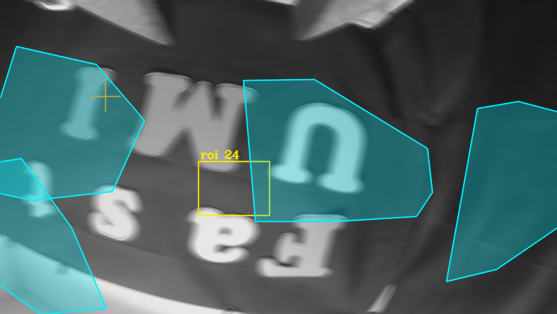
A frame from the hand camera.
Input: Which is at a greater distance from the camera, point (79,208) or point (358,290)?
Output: Point (358,290) is further.
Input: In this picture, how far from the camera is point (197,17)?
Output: Roughly 87.1 cm from the viewpoint.
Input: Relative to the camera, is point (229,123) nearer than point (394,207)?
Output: Yes.
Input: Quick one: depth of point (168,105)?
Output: 83.7 cm.
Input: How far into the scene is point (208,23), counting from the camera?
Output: It's about 88.1 cm away.
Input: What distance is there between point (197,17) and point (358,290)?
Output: They're about 152.8 cm apart.
